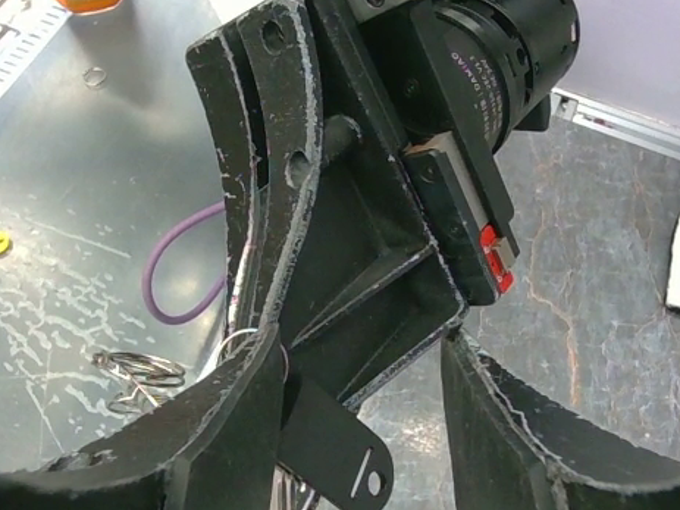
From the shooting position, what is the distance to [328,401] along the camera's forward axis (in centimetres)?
16.2

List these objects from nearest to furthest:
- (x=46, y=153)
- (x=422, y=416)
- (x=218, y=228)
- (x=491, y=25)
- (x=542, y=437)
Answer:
(x=542, y=437), (x=491, y=25), (x=422, y=416), (x=218, y=228), (x=46, y=153)

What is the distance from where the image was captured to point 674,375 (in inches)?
21.03

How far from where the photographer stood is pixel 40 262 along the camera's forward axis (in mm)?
588

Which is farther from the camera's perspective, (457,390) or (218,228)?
(218,228)

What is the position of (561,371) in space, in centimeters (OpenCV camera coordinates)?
(19.2, 10.0, 53.8)

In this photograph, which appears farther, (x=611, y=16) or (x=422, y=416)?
(x=611, y=16)

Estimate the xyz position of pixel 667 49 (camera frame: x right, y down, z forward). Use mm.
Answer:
(330, -207, 624)

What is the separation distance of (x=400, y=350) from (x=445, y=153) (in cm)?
5.5

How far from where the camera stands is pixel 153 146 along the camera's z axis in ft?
2.107

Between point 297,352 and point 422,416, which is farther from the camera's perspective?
point 422,416

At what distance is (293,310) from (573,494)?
0.372 ft

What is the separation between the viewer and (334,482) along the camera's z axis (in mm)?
160

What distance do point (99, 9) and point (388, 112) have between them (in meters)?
0.658

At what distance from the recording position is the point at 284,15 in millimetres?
152

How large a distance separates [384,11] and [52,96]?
1.992 ft

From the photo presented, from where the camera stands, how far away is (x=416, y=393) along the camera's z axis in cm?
53.3

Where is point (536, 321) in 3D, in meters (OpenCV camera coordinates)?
(0.177, 0.059, 0.558)

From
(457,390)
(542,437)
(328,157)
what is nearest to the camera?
(542,437)

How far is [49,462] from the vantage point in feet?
1.677

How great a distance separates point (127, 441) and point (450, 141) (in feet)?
0.390

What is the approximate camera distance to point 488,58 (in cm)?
20.0

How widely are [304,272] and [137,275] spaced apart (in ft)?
1.477
